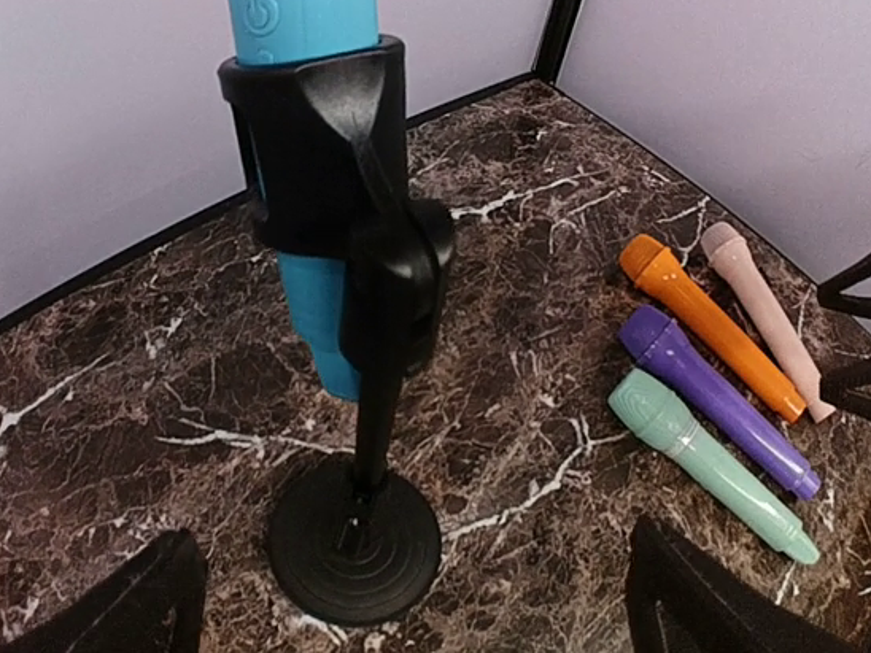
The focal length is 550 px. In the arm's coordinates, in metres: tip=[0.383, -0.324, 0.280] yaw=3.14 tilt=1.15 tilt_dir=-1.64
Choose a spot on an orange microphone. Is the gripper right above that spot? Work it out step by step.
Orange microphone: at (650, 264)
Spot straight below the gripper: (359, 638)
Gap right in the picture ≈ 0.249 m
Gap up in the picture ≈ 0.290 m
Picture right, in the arm's axes = (cos(yaw), sin(yaw)) = (cos(3.14), sin(3.14)) = (-1.000, 0.002)
Picture up, in the arm's axes = (-sin(yaw), cos(yaw)) = (-0.002, -1.000)
Move = gap right · picture right + gap up · picture up = 0.249 · (-1.000, 0.002) + 0.290 · (-0.002, -1.000) = (-0.250, -0.290) m
New position = tip + move = (0.383, -0.324) + (-0.250, -0.290) = (0.133, -0.614) m
Length of the move = √((-0.250)² + (-0.290)²) = 0.383 m
Lined up (within 0.02 m)? 0.383 ≥ 0.02, so no
